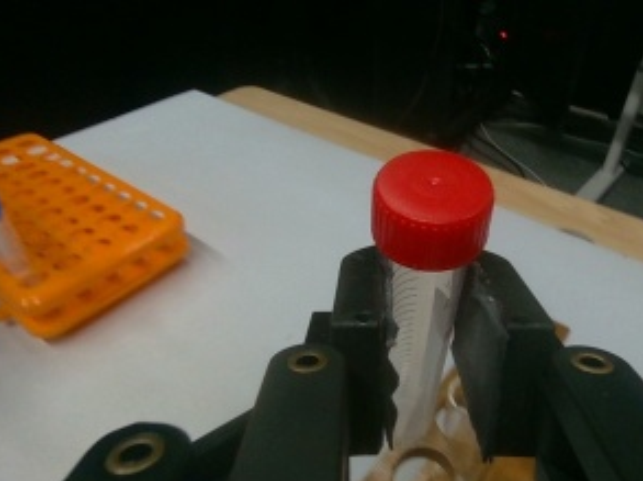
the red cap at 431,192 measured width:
2 cm.
